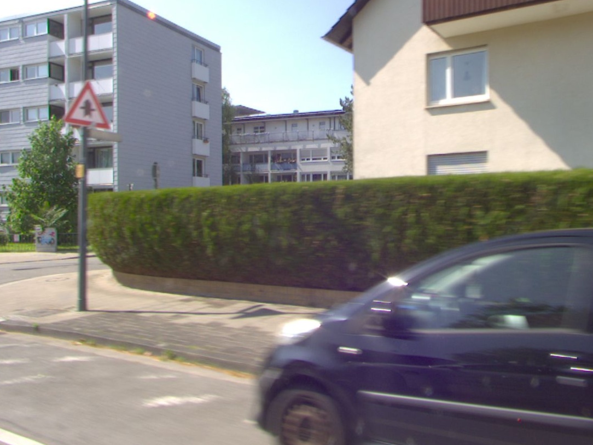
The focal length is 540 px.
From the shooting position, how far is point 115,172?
1321 inches

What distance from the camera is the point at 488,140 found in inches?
554

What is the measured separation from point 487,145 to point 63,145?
2260 centimetres

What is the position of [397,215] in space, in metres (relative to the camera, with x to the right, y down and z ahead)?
(1.42, -0.10, 7.35)

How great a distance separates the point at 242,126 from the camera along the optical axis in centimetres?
7162

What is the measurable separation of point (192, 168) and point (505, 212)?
34936 millimetres

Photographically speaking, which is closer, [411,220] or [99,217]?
[411,220]

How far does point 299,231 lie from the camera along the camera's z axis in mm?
8382

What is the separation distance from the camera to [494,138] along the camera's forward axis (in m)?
14.0

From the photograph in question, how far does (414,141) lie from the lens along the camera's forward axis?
50.4 ft

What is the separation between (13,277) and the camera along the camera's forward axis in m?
14.7

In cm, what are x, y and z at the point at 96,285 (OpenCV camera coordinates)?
(-434, 133, 1206)

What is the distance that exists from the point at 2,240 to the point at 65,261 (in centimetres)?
1074

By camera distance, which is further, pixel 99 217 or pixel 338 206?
pixel 99 217

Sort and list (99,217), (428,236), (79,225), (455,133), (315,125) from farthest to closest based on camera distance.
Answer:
(315,125) → (79,225) → (455,133) → (99,217) → (428,236)

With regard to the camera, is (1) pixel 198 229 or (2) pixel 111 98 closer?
(1) pixel 198 229

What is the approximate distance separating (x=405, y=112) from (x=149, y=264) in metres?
8.62

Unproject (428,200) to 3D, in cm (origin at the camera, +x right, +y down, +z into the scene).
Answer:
(179, -28, 714)

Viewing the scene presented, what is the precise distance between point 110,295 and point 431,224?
6.55 metres

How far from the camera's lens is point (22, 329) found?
26.8ft

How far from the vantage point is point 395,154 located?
51.5 feet

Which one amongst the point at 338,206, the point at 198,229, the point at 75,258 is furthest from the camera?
the point at 75,258

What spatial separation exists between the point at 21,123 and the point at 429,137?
31.4 meters
